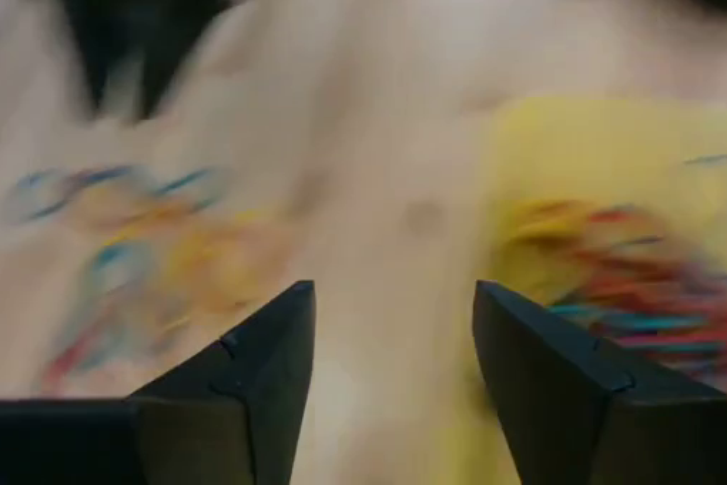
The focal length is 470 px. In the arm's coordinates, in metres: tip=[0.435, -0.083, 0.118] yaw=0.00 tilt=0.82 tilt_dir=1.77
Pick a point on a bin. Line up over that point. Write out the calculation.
Bin: at (703, 157)
Going straight down, the gripper lands at: (433, 376)
Error right in the picture: about 0.148 m
Error up in the picture: about 0.107 m
Picture right, in the arm's axes = (cos(yaw), sin(yaw)) = (cos(0.00), sin(0.00)) = (1.000, 0.000)
Picture up, in the arm's axes = (-sin(yaw), cos(yaw)) = (0.000, 1.000)
Move = error right * picture right + error up * picture up = 0.148 * (1.000, 0.000) + 0.107 * (0.000, 1.000) = (0.148, 0.107) m
Goal = tip + move = (0.435, -0.083) + (0.148, 0.107) = (0.583, 0.024) m
Distance to move = sqrt(0.148^2 + 0.107^2) = 0.183 m
Lined up before the move (within 0.02 m)? 0.183 >= 0.02, so no
